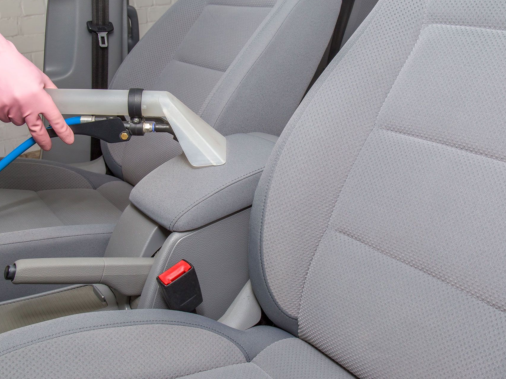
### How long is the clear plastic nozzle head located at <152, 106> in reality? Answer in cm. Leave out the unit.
29.4

